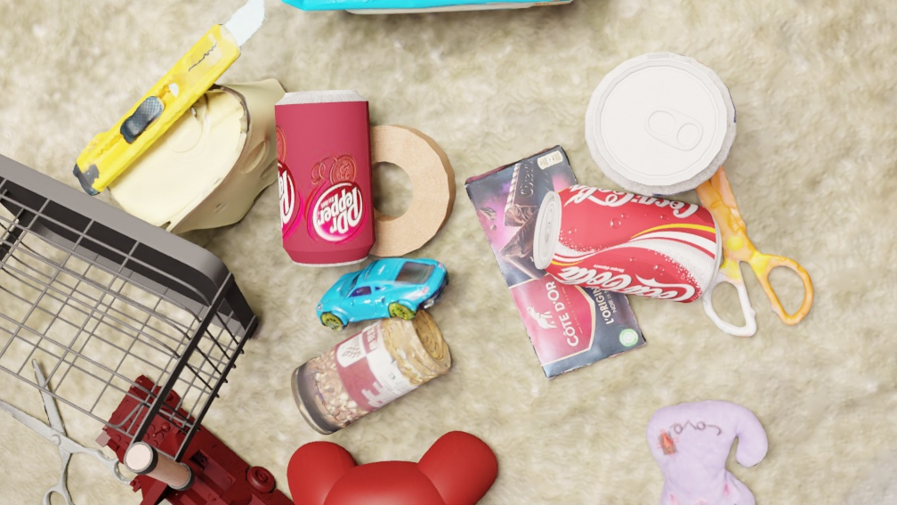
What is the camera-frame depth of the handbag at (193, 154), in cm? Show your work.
Edge pixels: (140, 219), (279, 82)
Actual size across the line of sight ≈ 13.7 cm
Size in pixels = √((279 − 140)² + (219 − 82)²) = 195 px
Focal length ≈ 820 px
Distance = focal length × actual size ÷ size in pixels = 820 × 13.7 ÷ 195 = 57.6 cm
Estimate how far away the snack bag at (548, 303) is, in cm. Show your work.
Edge pixels: (512, 163), (596, 362)
Actual size across the line of sight ≈ 15.1 cm
Size in pixels = √((596 − 512)² + (362 − 163)²) = 216 px
Distance = focal length × actual size ÷ size in pixels = 820 × 15.1 ÷ 216 = 57.3 cm
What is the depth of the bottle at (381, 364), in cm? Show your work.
Edge pixels: (296, 406), (441, 330)
Actual size across the line of sight ≈ 11.8 cm
Size in pixels = √((441 − 296)² + (406 − 330)²) = 164 px
Distance = focal length × actual size ÷ size in pixels = 820 × 11.8 ÷ 164 = 59.0 cm
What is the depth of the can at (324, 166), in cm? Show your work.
Edge pixels: (320, 91), (329, 266)
Actual size across the line of sight ≈ 11.8 cm
Size in pixels = √((329 − 320)² + (266 − 91)²) = 175 px
Distance = focal length × actual size ÷ size in pixels = 820 × 11.8 ÷ 175 = 55.3 cm
